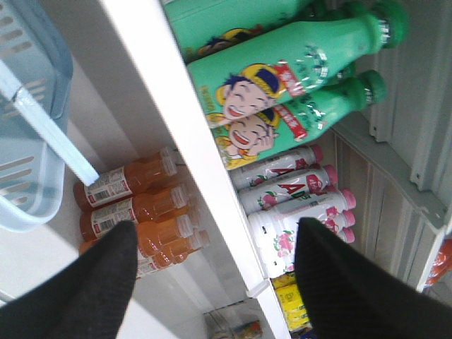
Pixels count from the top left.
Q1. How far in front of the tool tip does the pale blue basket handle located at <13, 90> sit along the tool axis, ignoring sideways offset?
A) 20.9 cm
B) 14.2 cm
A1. B

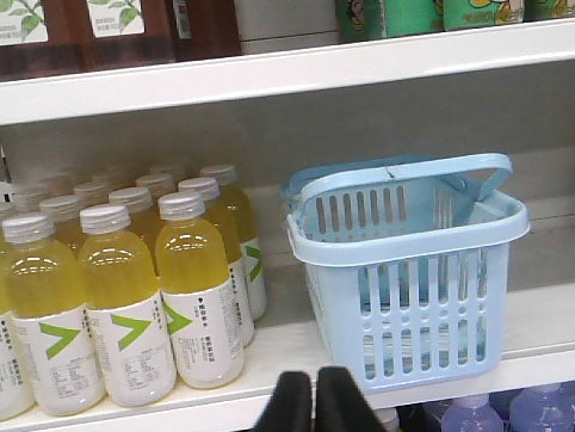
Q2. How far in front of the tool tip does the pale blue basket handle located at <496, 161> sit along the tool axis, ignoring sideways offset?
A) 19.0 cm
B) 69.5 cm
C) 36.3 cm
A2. C

